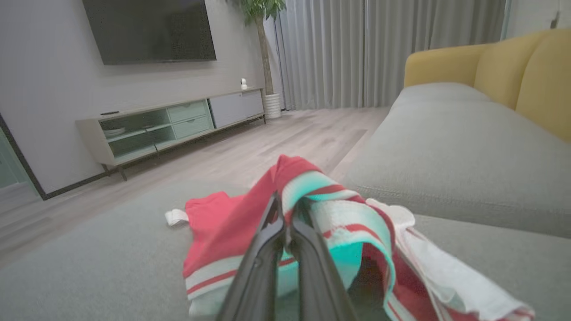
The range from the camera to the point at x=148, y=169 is 75 in.
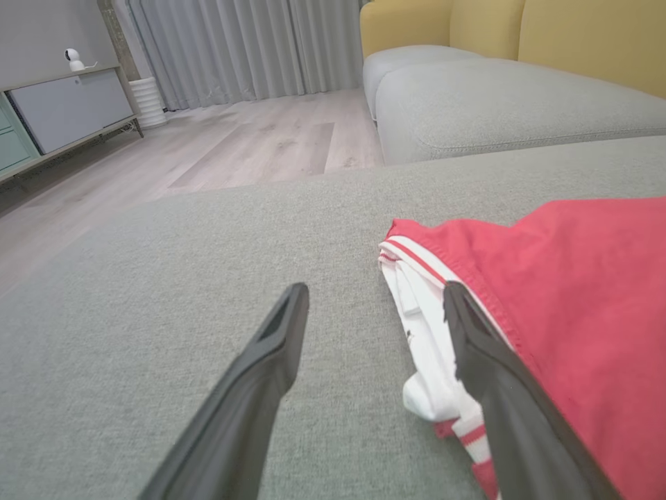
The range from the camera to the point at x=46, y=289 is 12 in.
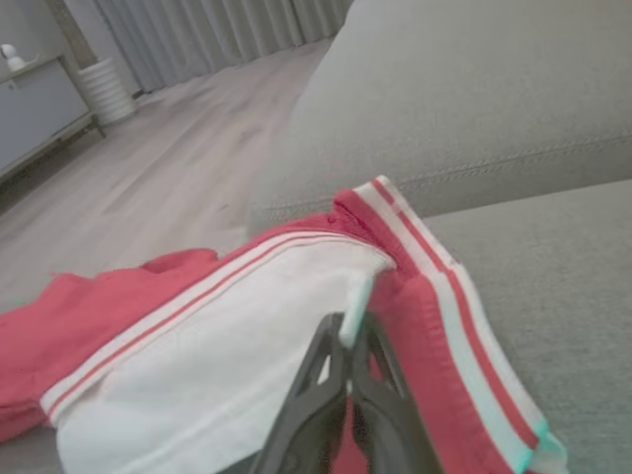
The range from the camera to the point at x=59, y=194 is 83 in.
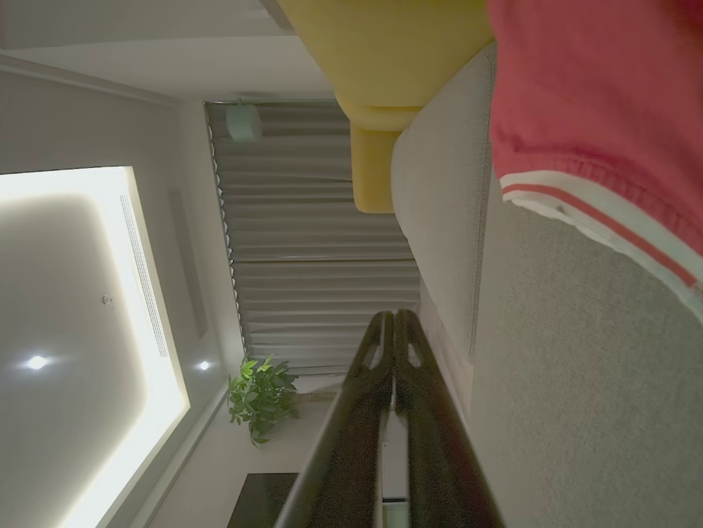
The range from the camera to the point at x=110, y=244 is 116 in.
